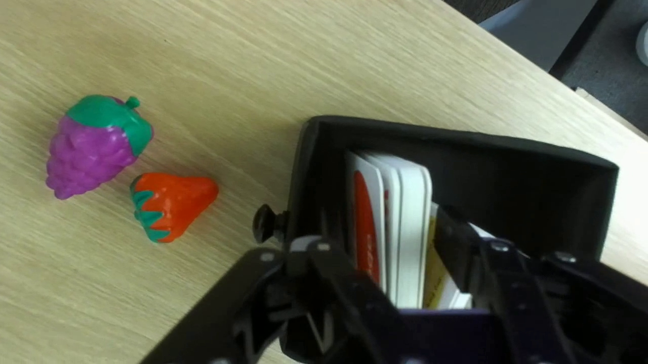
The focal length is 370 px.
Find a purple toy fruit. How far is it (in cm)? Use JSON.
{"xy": [102, 138], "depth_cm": 20.4}
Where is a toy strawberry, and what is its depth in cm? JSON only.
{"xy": [172, 197], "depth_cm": 21.9}
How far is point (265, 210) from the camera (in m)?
0.219
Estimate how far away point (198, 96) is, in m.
0.246
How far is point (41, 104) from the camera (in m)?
0.242
